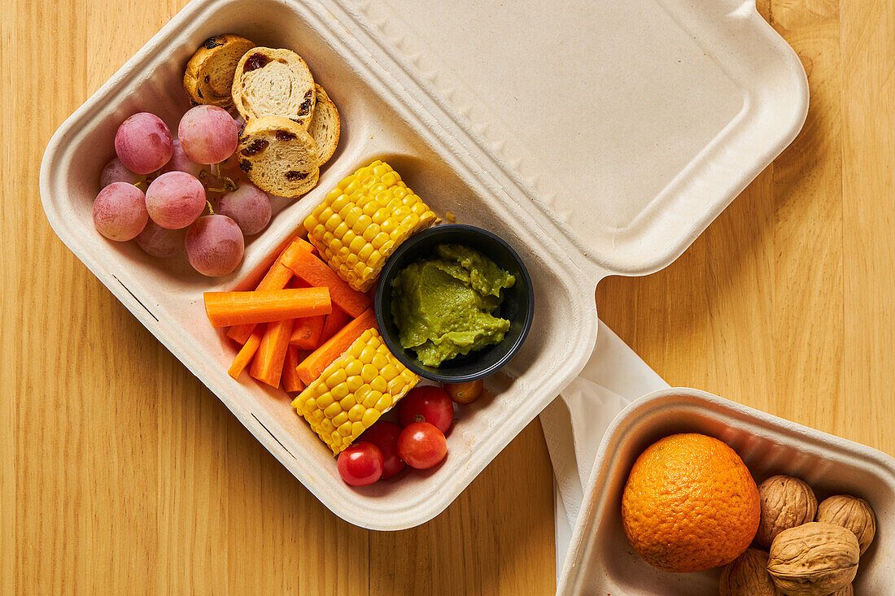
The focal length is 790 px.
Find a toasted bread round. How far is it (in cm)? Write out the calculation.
Location: (278, 156)
Edges: (245, 124), (312, 188)
Size in the image = sqrt((312 - 245)**2 + (188 - 124)**2) = 93 px
True size ~ 4.6 cm
Depth = focal length * true size / size in the image = 790 * 4.6 / 93 = 39.1 cm
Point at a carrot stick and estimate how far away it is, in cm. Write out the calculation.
Location: (265, 305)
Edges: (205, 310), (329, 302)
Size in the image = sqrt((329 - 205)**2 + (310 - 302)**2) = 124 px
True size ~ 6.1 cm
Depth = focal length * true size / size in the image = 790 * 6.1 / 124 = 38.9 cm
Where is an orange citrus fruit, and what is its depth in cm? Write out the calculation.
Location: (689, 505)
Edges: (687, 571), (691, 433)
Size in the image = sqrt((691 - 687)**2 + (571 - 433)**2) = 138 px
True size ~ 6.3 cm
Depth = focal length * true size / size in the image = 790 * 6.3 / 138 = 36.1 cm
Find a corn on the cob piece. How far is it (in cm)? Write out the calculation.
Location: (366, 223)
Edges: (329, 263), (403, 181)
Size in the image = sqrt((403 - 329)**2 + (263 - 181)**2) = 110 px
True size ~ 5.4 cm
Depth = focal length * true size / size in the image = 790 * 5.4 / 110 = 38.8 cm
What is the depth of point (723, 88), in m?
0.43
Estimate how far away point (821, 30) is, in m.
0.44
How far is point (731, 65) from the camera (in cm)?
43.2
